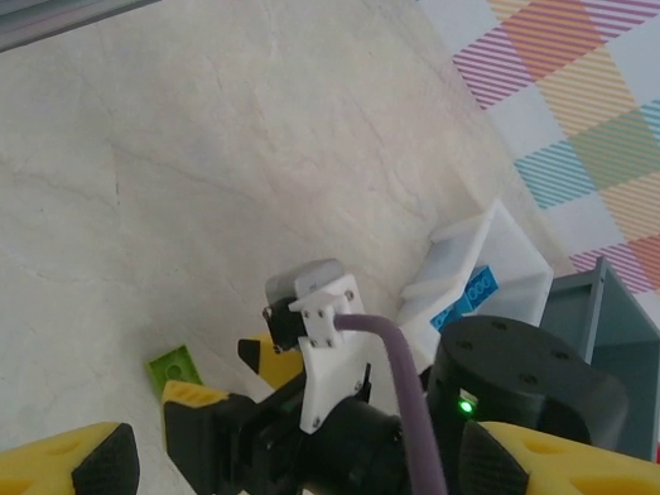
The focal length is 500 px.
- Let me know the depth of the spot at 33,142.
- Roughly 33.4 centimeters.
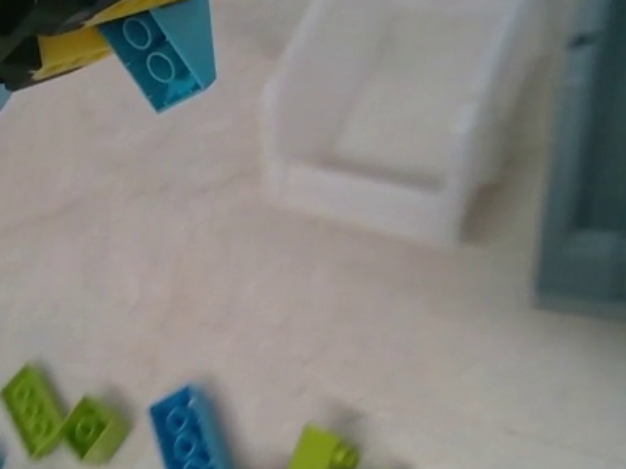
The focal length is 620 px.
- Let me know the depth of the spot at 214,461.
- Roughly 32.3 centimeters.
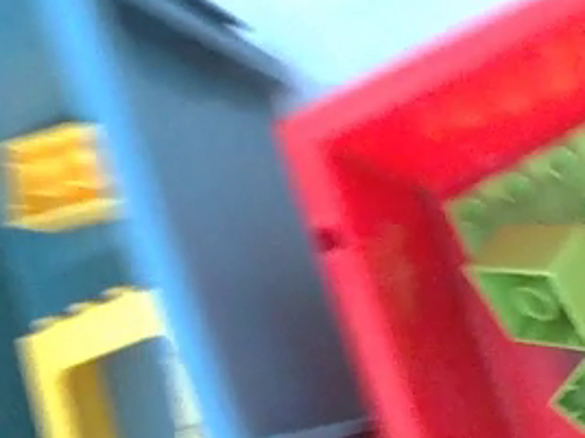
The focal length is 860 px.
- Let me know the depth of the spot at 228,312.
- Roughly 20.1 centimeters.
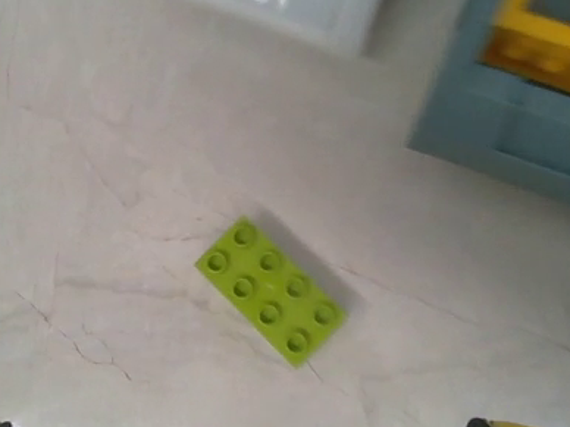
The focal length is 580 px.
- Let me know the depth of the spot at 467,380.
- Roughly 25.4 centimeters.
